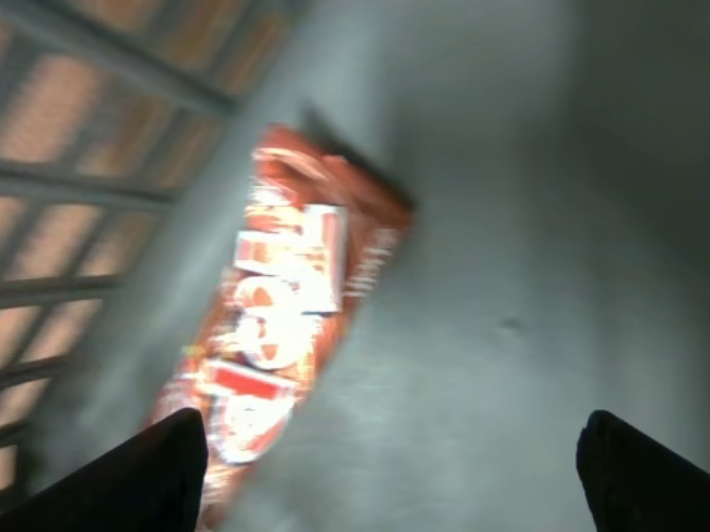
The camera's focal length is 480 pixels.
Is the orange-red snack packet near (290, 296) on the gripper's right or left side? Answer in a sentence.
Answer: Aligning the TCP with the orange-red snack packet near (290, 296) requires a shift to the left.
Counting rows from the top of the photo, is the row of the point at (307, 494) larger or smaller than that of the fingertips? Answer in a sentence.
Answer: The row number is larger for the point at (307, 494).
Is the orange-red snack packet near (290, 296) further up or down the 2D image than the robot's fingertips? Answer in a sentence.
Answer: In the 2D image, the orange-red snack packet near (290, 296) appears further up.
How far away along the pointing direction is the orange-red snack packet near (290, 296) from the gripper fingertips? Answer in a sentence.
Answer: The approach depth from the fingertips to the orange-red snack packet near (290, 296) is about 0.057 m.
